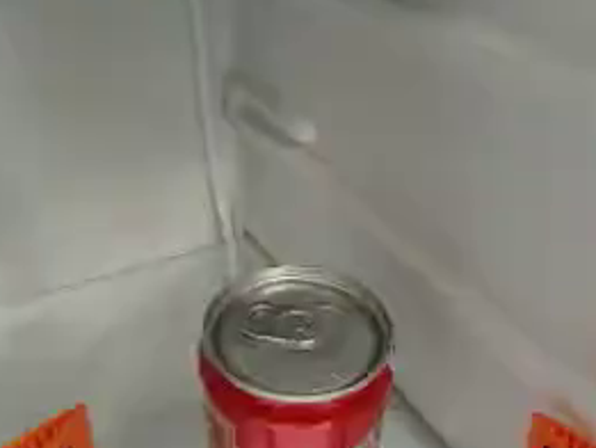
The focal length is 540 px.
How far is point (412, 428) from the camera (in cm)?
25.8
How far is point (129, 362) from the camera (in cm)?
37.9
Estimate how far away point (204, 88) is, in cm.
31.6
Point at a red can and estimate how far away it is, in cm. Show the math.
Location: (298, 337)
Opposite edges: (208, 424), (380, 424)
Size in the image = 380 - 208 = 172 px
Actual size: about 4.8 cm
Depth = focal length * actual size / size in the image = 540 * 4.8 / 172 = 15.1 cm
